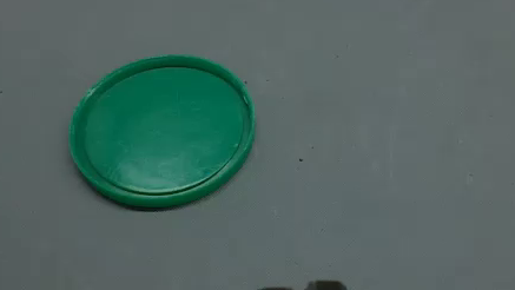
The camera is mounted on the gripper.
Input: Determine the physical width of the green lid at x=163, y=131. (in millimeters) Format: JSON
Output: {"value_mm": 84}
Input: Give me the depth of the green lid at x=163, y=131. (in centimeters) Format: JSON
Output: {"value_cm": 33}
